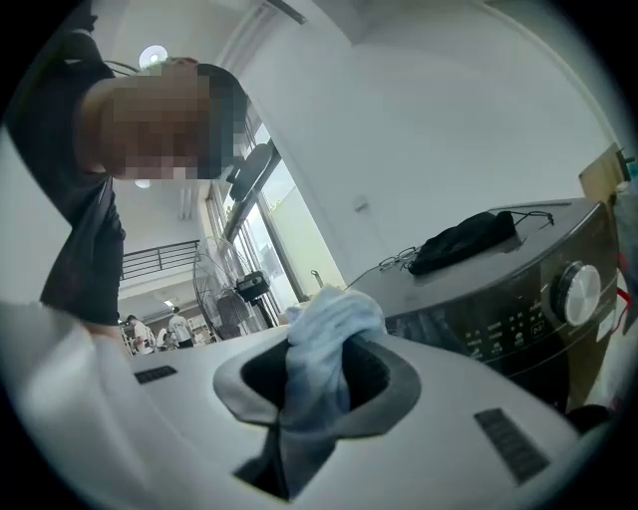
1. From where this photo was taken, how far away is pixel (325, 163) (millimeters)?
It's about 995 mm away.
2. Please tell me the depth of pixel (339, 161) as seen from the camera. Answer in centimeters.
92.5 cm from the camera.
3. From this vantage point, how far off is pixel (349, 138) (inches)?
Its depth is about 33.1 in.
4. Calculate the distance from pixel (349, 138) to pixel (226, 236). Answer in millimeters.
roughly 3163 mm
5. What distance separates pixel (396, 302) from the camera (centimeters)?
Estimated at 21.0 cm.
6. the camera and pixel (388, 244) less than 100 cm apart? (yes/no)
Yes.
